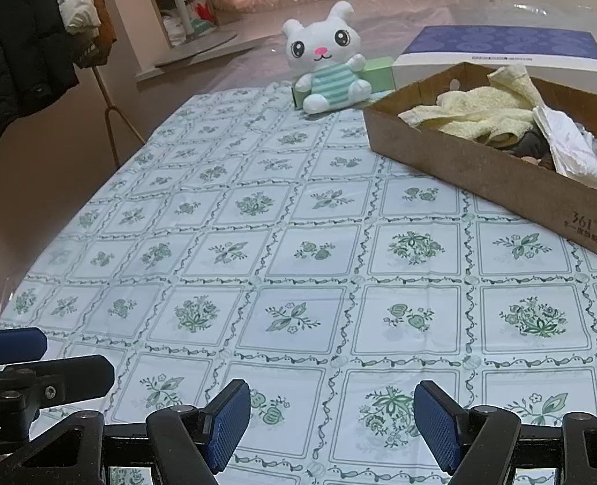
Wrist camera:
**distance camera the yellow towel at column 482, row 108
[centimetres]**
45.9

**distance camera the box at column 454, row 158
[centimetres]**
43.0

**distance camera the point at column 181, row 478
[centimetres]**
6.3

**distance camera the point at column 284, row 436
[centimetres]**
28.4

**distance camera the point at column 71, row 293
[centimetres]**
49.7

